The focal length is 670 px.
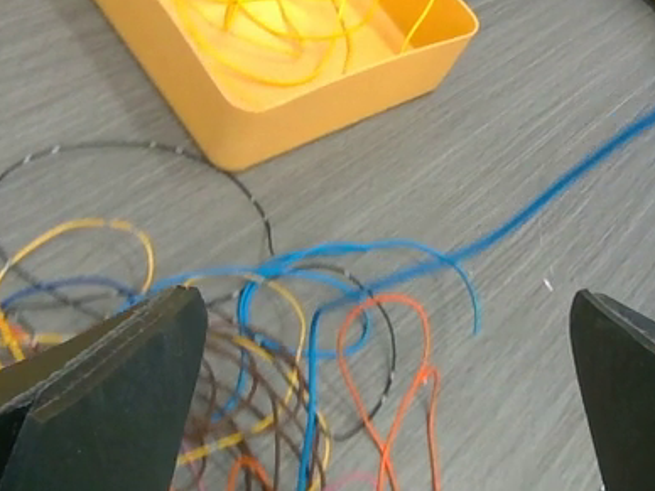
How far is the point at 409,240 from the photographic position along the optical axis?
383 millimetres

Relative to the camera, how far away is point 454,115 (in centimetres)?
44.4

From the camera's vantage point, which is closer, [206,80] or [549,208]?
[206,80]

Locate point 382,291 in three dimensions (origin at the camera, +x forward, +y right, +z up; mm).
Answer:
(363, 31, -25)

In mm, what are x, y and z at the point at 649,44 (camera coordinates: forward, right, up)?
(563, 289, 181)

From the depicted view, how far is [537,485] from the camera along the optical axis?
0.34 meters

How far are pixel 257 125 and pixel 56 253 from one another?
0.363 ft

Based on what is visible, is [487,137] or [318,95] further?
[487,137]

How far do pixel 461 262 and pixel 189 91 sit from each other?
0.18 metres

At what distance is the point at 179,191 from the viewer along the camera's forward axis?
1.165 feet

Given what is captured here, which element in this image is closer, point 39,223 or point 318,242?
point 39,223

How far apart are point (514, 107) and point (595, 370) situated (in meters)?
0.37

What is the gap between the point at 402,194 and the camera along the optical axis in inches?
15.67

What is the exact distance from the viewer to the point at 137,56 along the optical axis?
38.0 centimetres

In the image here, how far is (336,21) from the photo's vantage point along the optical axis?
1.473ft

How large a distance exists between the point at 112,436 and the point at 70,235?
24.1 cm

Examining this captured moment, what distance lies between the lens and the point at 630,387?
0.11 metres

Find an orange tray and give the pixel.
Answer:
[417, 39]
